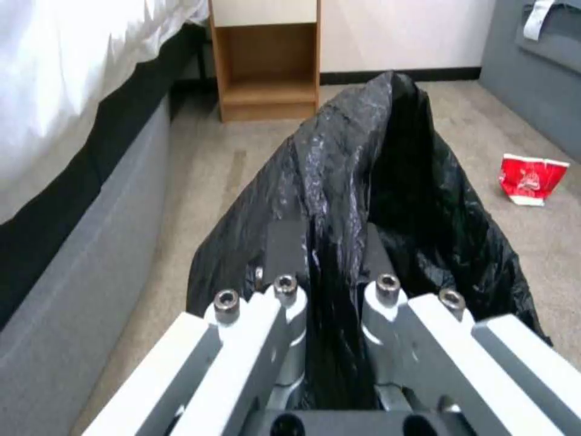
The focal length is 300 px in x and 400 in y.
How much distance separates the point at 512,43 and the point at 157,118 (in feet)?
4.506

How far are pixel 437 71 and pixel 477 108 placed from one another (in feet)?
0.998

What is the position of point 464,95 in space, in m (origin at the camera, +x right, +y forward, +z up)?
(0.796, 1.344, 0.417)

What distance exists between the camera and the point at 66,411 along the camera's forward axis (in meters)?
0.420

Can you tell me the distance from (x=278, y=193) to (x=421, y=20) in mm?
1529

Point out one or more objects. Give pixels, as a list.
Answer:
- black bag (375, 181)

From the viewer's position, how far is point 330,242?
109 millimetres

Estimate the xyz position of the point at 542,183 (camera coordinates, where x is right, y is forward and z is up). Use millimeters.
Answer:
(678, 788, 68)

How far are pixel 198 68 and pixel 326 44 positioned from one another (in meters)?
0.626

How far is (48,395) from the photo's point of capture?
15.16 inches

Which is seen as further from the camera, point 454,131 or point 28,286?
point 454,131

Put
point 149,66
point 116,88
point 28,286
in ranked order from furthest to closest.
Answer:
point 149,66 → point 116,88 → point 28,286

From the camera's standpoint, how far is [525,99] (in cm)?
113.3

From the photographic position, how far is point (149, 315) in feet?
1.974

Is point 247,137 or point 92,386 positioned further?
point 247,137

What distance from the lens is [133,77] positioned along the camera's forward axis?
643 millimetres

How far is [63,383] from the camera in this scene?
41.1 centimetres

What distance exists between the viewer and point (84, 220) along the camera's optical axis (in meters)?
0.482
